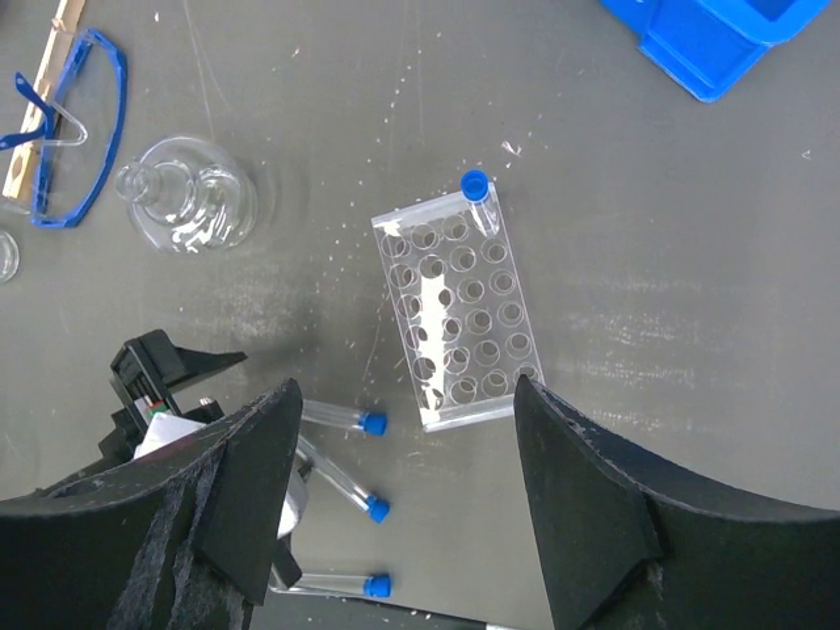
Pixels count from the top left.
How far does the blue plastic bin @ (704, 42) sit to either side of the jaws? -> Right 0.149 meters
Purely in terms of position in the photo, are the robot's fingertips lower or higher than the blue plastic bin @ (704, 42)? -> Lower
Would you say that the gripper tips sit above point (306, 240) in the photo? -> No
